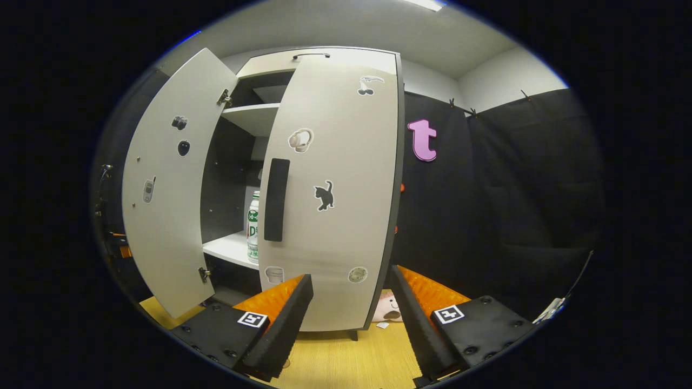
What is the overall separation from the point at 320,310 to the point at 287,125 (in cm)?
49.4

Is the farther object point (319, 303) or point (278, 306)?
point (319, 303)

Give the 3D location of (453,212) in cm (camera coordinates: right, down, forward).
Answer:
(64.8, 9.5, 90.8)

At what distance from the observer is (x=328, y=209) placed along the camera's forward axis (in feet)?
1.134

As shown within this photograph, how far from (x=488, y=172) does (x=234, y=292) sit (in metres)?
1.499

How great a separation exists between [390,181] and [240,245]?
509 mm

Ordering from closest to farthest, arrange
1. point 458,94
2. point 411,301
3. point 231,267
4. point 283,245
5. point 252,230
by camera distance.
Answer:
point 411,301
point 283,245
point 252,230
point 231,267
point 458,94

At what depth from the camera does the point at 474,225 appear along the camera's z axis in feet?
2.860

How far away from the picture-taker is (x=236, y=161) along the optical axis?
555mm

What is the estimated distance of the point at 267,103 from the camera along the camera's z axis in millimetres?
621

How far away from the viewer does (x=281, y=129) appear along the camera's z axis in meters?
0.315

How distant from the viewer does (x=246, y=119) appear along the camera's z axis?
1.506 ft

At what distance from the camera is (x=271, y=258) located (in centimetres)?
31.7

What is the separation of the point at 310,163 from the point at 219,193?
15.25 inches

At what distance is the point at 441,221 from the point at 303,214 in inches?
34.54

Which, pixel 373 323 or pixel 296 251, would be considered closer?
pixel 296 251

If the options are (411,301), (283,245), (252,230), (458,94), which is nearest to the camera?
(411,301)

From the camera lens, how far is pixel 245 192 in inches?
25.65

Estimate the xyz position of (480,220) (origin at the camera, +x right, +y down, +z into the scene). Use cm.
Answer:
(84.1, 15.2, 84.0)

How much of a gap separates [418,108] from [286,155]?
1.040 metres

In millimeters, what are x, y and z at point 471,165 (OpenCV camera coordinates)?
(830, -250, 913)

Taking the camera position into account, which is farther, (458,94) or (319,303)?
(458,94)

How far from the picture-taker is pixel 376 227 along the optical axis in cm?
36.5
